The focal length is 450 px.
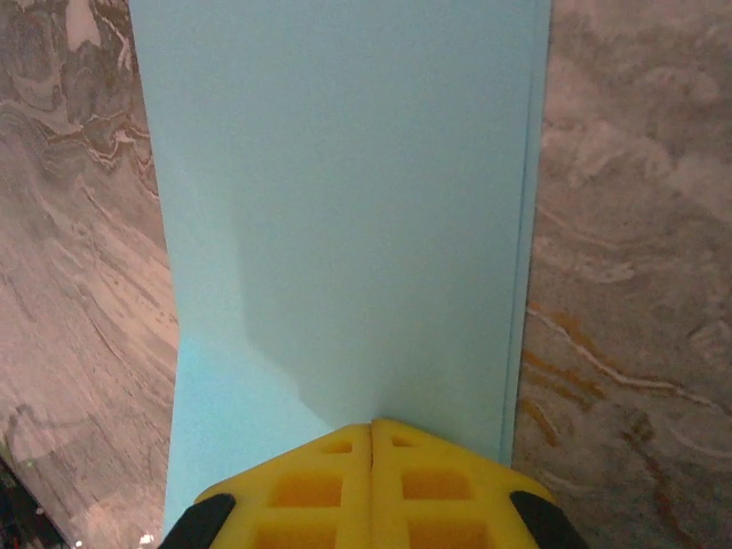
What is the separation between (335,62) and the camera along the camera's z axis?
80 mm

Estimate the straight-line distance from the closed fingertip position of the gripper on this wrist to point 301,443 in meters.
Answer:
0.025

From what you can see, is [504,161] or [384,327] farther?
[384,327]

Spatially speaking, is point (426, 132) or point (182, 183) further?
point (182, 183)

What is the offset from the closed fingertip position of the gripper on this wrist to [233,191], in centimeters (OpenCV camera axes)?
(-3.3, -5.5, 1.2)

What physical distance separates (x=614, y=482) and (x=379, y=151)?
0.065 metres

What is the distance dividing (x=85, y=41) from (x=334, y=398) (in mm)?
129

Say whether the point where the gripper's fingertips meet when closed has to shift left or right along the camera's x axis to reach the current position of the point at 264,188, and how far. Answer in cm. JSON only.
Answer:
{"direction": "left", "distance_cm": 2.4}

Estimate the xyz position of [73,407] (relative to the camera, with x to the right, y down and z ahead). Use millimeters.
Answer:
(-148, 67, 223)

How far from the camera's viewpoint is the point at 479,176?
6.9 centimetres

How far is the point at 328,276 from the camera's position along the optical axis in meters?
0.093

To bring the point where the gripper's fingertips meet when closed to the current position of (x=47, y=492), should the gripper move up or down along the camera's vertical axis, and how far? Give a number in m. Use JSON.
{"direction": "down", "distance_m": 0.113}

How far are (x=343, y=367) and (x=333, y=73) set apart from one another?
0.191ft

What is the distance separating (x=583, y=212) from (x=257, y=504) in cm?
6.1

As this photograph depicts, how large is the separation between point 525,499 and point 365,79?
0.231ft

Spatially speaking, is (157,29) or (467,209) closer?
(467,209)

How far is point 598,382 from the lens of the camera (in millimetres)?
65

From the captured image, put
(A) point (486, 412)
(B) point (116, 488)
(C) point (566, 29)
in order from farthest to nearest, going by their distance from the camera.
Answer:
(B) point (116, 488)
(A) point (486, 412)
(C) point (566, 29)

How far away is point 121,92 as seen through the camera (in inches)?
4.99

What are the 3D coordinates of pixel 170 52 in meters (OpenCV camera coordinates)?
(-0.048, -0.055, 0.108)

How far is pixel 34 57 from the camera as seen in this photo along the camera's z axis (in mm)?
157

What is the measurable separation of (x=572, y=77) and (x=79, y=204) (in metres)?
0.168

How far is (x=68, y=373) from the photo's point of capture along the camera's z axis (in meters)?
0.217

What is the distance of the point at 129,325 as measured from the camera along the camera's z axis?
0.522ft

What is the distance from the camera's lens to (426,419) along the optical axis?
86 mm

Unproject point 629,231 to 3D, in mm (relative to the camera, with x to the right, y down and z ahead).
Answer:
(34, -6, 58)

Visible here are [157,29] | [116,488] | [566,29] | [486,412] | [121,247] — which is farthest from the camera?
[116,488]
